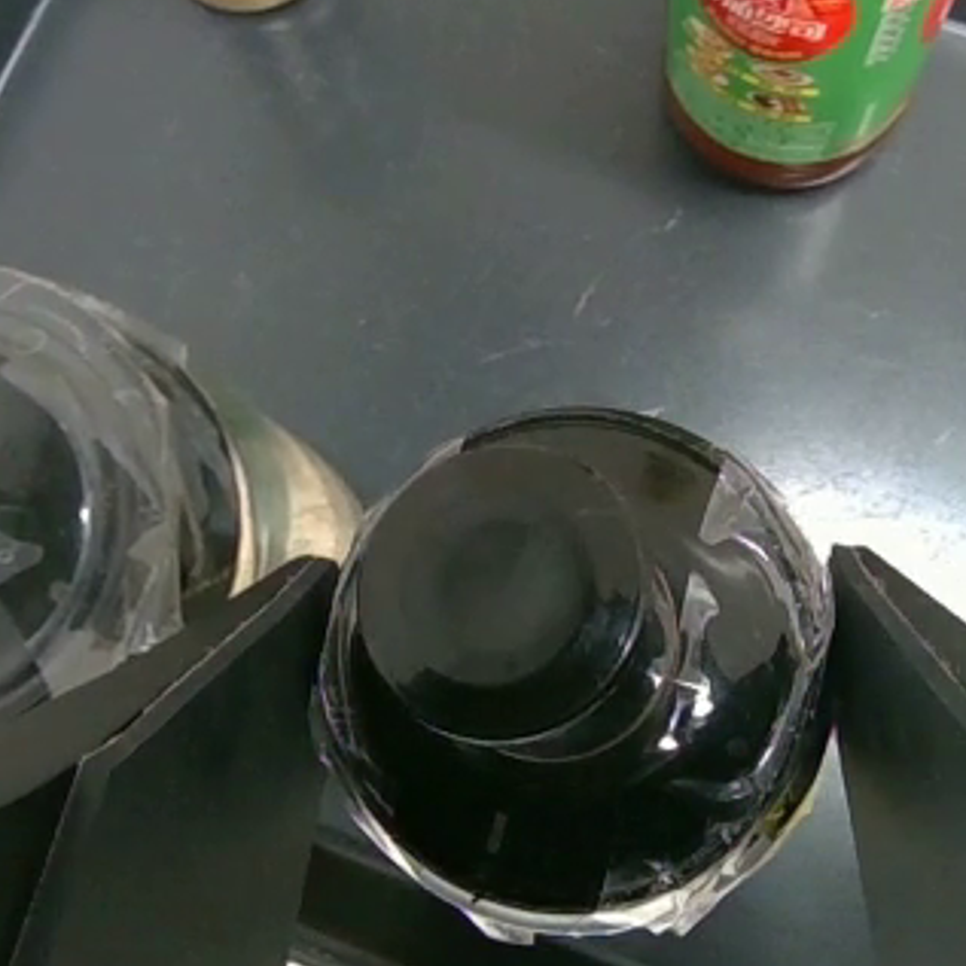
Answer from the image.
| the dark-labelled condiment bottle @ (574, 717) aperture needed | 0.052 m |
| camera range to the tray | 0.260 m |
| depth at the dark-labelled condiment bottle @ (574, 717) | 0.103 m |
